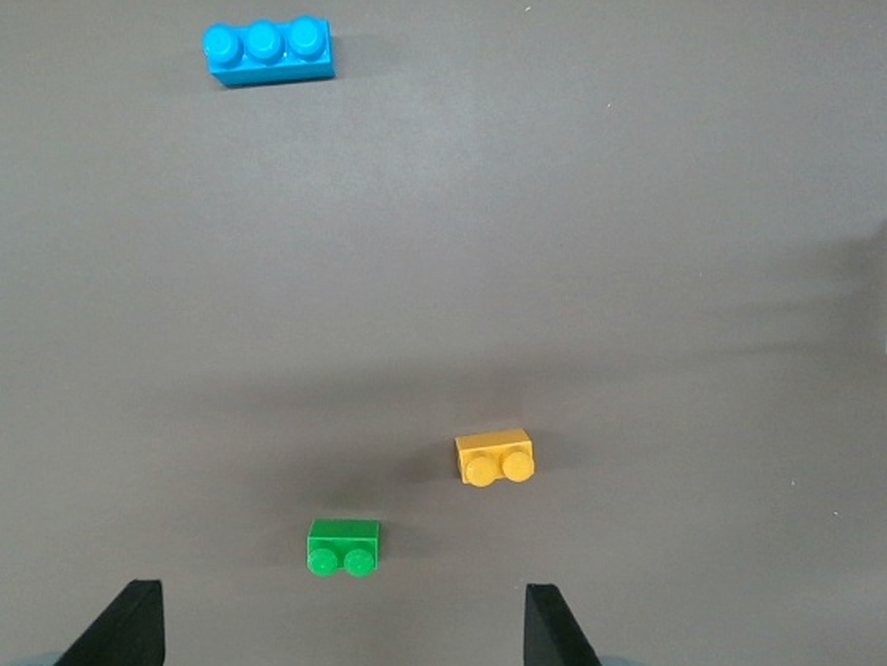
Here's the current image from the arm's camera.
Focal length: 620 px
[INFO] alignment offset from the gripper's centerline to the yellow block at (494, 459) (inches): right by 4.1 and down by 1.9
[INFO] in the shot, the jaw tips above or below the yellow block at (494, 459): below
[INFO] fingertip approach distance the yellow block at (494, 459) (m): 0.357
